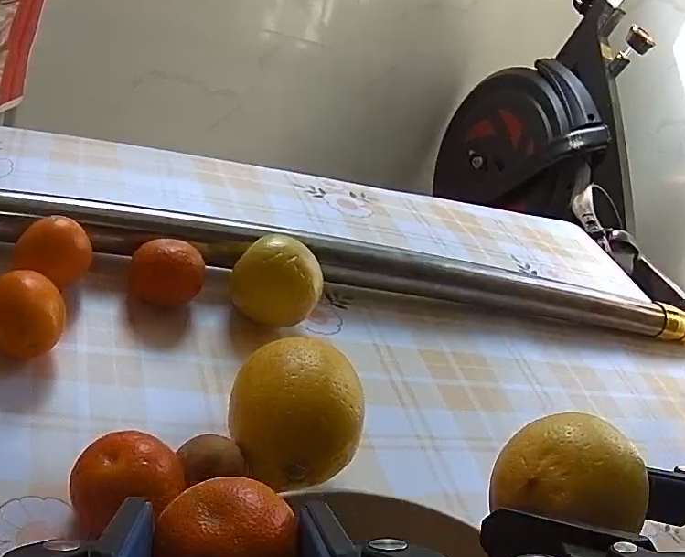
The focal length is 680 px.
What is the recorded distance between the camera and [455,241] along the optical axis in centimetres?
54.5

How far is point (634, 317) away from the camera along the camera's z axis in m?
0.521

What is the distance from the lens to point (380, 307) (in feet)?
1.352

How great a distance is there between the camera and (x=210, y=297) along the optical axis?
356 mm

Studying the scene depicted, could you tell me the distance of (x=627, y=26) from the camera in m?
1.198

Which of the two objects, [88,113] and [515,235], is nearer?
[515,235]

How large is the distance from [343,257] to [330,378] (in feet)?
0.495

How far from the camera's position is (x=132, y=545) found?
10.8cm

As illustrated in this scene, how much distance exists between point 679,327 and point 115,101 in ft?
3.901

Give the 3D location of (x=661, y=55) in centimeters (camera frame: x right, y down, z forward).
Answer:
(72.5, -50.4, 135.7)

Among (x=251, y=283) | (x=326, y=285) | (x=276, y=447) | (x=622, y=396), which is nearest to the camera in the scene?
(x=276, y=447)

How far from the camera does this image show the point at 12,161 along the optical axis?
400 millimetres

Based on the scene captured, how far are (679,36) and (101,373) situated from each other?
1480 millimetres

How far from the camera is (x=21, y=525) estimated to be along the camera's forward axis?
0.204 metres

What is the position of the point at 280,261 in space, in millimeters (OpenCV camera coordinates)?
(-30, -8, 333)

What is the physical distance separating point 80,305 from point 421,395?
0.591ft

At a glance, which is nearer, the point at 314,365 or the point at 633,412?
the point at 314,365

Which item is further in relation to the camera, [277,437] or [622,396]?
[622,396]

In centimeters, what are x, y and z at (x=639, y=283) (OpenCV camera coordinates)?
(50.4, -0.2, 108.2)

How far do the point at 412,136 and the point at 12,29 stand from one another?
0.984 metres

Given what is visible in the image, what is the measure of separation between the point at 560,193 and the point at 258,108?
2.258 feet

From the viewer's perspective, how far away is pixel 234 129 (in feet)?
4.968

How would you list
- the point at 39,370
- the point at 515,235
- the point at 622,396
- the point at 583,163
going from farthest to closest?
1. the point at 583,163
2. the point at 515,235
3. the point at 622,396
4. the point at 39,370
